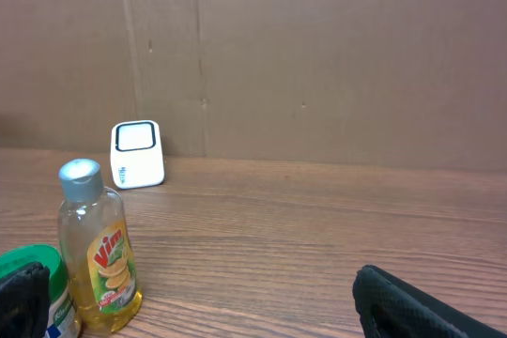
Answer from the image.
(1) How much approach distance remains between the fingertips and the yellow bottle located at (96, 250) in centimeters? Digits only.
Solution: 12.5
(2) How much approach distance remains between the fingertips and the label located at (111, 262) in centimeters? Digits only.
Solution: 13.1
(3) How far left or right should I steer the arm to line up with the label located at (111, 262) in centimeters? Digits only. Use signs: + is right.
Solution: -8.5
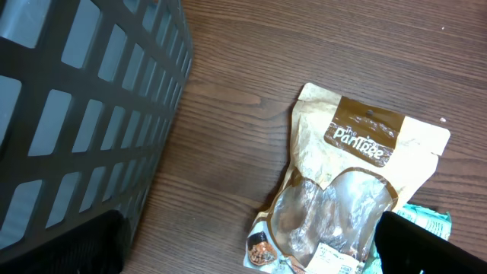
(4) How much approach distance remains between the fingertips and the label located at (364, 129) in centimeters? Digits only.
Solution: 16.9
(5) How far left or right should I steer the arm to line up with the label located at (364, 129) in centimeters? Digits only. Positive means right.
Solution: 12.8
